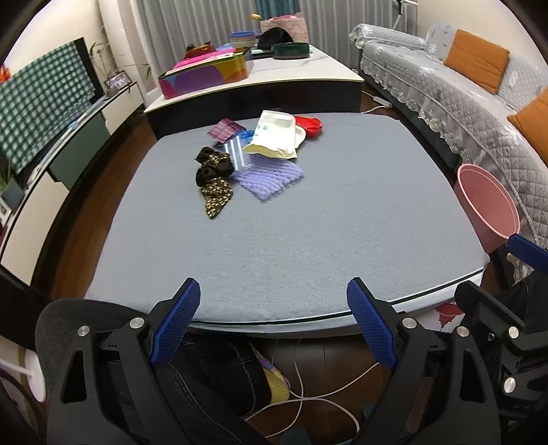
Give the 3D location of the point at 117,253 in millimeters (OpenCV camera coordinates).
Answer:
(-278, 54, 297)

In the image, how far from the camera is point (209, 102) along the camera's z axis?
448 mm

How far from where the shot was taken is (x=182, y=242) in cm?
29.7

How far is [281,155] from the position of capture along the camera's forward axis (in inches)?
13.51

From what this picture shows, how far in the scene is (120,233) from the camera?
1.061ft

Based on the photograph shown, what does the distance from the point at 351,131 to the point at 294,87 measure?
0.563ft

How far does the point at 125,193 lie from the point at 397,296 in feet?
1.774

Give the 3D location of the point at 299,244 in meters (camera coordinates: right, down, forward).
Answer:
(0.033, 0.027, 0.275)

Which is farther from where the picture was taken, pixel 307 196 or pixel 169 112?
pixel 169 112

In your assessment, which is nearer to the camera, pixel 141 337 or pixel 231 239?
pixel 141 337

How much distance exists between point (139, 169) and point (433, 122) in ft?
3.767

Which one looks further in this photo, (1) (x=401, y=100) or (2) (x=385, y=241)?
(1) (x=401, y=100)

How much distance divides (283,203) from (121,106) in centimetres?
167.0

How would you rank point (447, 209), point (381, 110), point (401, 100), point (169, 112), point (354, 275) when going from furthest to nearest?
point (381, 110) > point (401, 100) > point (169, 112) > point (447, 209) > point (354, 275)

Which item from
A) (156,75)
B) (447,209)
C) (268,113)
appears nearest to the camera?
(447,209)

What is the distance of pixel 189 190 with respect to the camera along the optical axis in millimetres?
362

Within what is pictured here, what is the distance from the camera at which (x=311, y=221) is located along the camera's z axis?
11.54 inches

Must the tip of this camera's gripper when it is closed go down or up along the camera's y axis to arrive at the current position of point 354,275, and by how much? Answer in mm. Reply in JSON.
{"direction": "down", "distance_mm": 29}

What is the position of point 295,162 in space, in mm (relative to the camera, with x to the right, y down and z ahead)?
(38, -112, 371)

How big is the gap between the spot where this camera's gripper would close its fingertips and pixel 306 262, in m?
0.136

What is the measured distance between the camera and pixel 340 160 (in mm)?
364

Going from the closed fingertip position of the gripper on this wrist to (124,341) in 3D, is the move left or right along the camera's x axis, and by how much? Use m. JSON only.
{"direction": "left", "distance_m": 0.055}

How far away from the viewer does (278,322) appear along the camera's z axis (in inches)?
8.75

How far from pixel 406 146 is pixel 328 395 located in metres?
0.605

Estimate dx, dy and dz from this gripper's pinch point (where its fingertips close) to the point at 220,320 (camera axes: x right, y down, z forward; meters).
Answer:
(-0.064, 0.081, 0.097)

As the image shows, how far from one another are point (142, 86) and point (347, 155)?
1959mm

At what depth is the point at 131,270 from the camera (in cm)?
27.6
